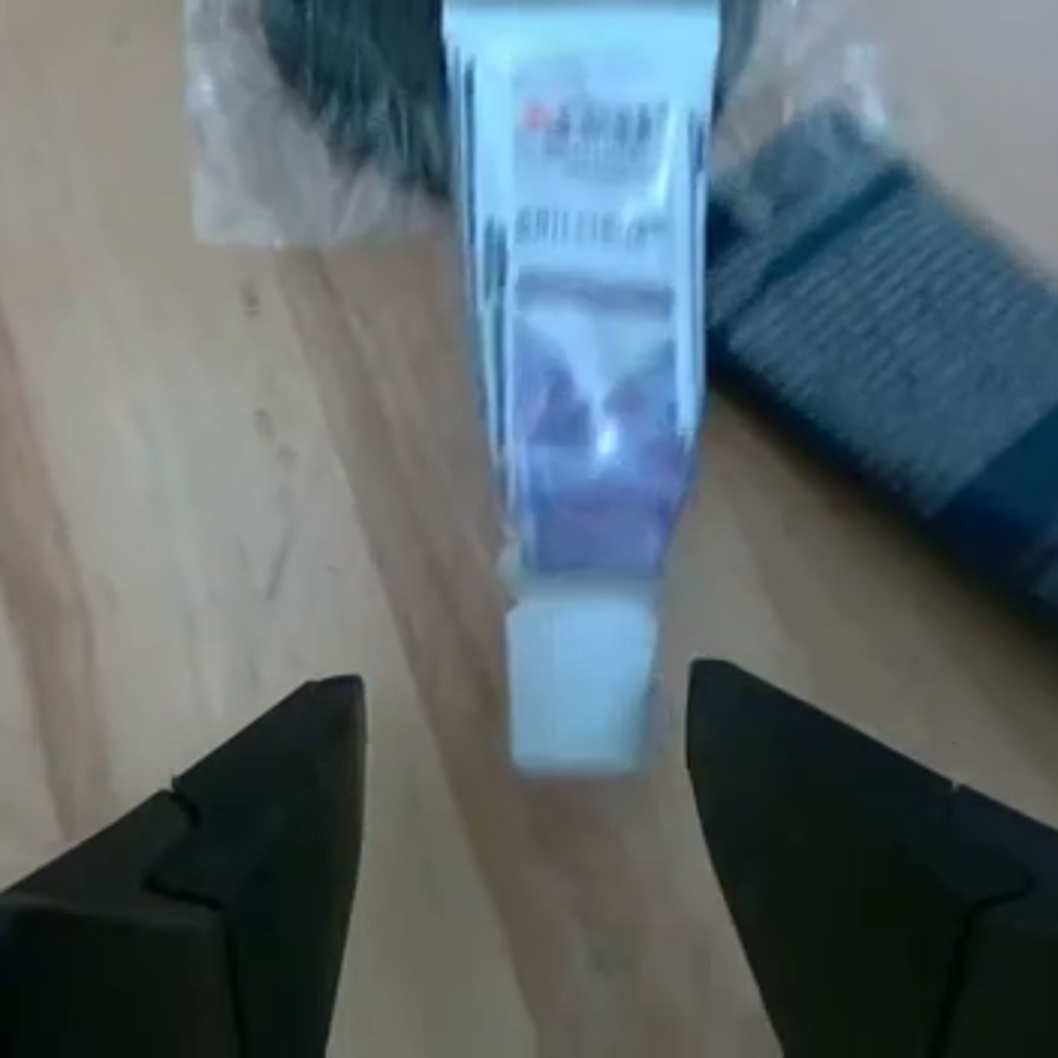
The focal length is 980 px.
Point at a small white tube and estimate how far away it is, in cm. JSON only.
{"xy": [580, 366], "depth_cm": 11.1}
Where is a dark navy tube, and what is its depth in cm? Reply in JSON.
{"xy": [1053, 489], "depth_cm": 10.3}
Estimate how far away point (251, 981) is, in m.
0.064
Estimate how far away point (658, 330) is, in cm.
11.3
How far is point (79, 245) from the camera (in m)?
0.135
